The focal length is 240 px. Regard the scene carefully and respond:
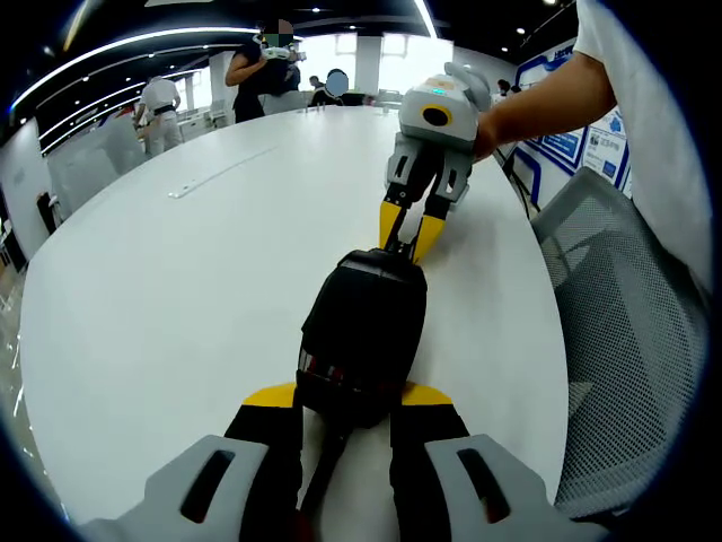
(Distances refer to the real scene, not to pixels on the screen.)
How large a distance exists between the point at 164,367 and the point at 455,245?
0.308 m

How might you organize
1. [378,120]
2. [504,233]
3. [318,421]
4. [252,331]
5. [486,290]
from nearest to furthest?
[318,421] → [252,331] → [486,290] → [504,233] → [378,120]

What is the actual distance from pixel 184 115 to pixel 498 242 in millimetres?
5691

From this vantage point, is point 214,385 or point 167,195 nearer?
point 214,385

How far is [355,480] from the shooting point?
9.7cm

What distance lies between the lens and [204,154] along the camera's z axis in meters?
0.523

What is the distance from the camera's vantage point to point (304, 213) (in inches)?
11.12

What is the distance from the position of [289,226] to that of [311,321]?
8.07 inches

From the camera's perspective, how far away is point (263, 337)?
0.161 meters

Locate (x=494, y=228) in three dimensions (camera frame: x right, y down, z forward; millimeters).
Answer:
(197, -66, 298)

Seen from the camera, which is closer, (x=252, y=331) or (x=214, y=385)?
(x=214, y=385)

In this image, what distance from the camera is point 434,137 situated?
7.59 inches

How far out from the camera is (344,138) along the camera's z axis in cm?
60.2

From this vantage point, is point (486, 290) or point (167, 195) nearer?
point (486, 290)

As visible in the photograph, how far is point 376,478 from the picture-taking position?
0.098 meters

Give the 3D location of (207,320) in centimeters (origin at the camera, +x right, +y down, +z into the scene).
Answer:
(-12.1, 3.7, 16.4)

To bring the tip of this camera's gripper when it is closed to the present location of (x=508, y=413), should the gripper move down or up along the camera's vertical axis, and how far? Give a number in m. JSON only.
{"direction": "down", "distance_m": 0.040}

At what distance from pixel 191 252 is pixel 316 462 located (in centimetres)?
23.9

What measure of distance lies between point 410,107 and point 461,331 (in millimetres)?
193

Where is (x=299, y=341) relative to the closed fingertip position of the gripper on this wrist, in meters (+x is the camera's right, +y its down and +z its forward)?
(-0.044, -0.011, 0.046)

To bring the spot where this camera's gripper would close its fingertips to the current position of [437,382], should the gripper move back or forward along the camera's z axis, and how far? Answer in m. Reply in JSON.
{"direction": "forward", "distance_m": 0.028}

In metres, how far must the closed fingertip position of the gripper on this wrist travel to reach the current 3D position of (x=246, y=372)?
0.082

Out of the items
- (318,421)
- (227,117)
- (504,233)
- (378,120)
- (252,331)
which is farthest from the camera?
(227,117)

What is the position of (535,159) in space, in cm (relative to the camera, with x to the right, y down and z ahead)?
(225.2, -145.3, 212.9)

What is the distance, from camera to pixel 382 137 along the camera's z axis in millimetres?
648

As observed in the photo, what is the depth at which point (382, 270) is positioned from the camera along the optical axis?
9.0 centimetres

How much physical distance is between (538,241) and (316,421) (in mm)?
421
